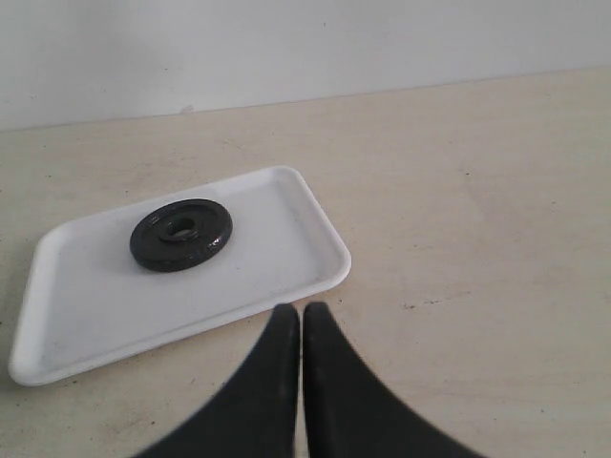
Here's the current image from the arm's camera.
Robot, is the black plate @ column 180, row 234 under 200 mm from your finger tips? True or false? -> False
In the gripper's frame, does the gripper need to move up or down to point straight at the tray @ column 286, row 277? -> Down
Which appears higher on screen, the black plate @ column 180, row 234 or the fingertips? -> The black plate @ column 180, row 234
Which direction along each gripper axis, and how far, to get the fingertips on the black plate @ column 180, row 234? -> 112 mm left, 105 mm down and 307 mm forward
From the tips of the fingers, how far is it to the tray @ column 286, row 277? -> 265 mm
